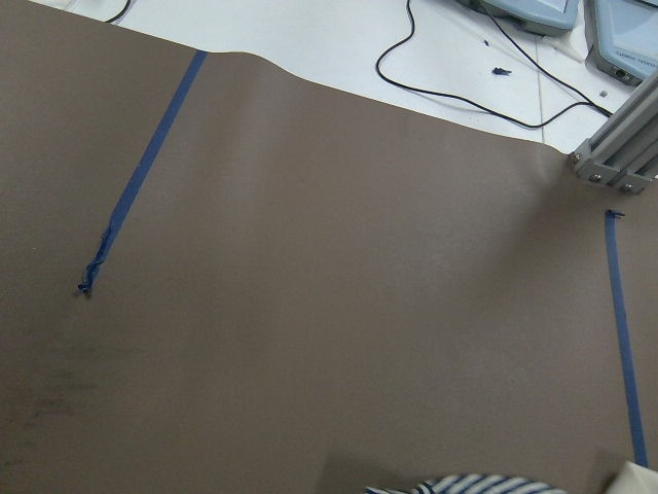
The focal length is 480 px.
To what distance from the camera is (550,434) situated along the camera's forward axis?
325 mm

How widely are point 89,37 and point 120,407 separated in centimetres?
32.7

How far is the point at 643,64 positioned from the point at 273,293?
715 mm

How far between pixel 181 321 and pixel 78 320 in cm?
6.3

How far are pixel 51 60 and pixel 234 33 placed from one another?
27.4 centimetres

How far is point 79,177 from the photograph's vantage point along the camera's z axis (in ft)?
1.161

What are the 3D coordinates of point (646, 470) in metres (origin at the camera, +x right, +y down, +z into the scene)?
(0.215, 0.150, 0.322)

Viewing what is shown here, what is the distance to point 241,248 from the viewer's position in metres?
0.351

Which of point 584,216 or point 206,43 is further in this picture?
point 206,43

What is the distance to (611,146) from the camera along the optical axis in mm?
417

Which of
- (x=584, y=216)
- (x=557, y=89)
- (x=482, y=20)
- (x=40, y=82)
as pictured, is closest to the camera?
(x=40, y=82)

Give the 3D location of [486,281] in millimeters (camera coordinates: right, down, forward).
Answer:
(124, 25, 378)

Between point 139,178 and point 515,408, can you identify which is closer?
point 515,408

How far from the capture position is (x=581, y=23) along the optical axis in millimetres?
796

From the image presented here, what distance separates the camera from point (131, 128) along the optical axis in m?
0.385

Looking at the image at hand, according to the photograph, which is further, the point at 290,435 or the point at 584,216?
the point at 584,216

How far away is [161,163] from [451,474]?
0.998 ft

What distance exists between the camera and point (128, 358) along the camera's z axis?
29.8 cm

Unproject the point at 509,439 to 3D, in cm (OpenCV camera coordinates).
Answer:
(12.0, 12.7, 31.8)

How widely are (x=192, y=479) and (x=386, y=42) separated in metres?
0.602

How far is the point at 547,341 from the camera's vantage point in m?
0.362

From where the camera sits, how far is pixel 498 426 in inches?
12.67

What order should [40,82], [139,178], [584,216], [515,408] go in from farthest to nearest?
[584,216] → [40,82] → [139,178] → [515,408]
